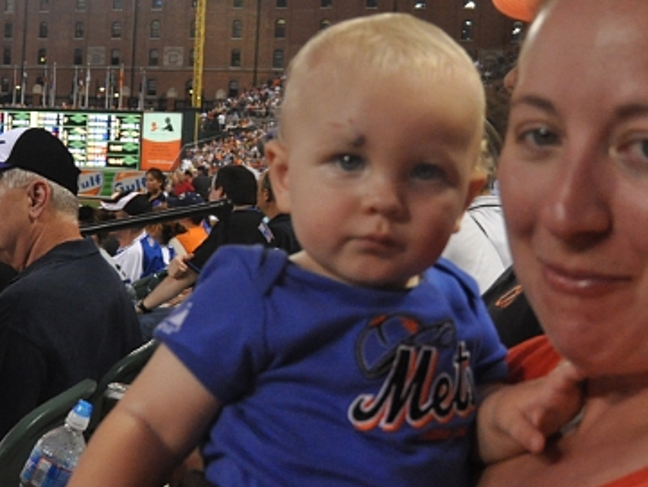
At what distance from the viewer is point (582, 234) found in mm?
1115

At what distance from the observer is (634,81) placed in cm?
107

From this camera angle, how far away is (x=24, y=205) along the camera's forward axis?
4452 mm

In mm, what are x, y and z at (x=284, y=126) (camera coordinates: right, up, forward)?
(-69, 203, 1633)

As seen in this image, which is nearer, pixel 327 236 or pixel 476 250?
pixel 327 236

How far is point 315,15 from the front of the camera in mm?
68937

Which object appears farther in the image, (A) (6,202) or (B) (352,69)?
(A) (6,202)

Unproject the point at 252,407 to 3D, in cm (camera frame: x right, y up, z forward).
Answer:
(-11, -25, 146)

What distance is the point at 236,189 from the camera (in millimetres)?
8225

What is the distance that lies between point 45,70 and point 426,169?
3049 inches

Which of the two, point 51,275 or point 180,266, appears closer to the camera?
point 51,275

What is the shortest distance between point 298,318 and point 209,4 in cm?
7221

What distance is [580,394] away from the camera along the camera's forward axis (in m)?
1.34

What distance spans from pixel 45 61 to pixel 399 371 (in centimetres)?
7771

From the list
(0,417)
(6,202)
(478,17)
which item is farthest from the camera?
(478,17)

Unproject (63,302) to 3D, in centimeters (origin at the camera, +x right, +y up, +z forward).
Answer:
(-107, -24, 384)

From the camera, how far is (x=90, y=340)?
12.9ft

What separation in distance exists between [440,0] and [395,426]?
68.8m

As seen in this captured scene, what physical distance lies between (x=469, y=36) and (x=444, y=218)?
6591cm

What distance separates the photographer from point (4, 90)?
74856 mm

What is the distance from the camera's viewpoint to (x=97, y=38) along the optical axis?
73.0m

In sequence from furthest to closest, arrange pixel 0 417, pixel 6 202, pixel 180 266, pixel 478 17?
1. pixel 478 17
2. pixel 180 266
3. pixel 6 202
4. pixel 0 417

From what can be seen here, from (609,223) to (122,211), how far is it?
975 cm
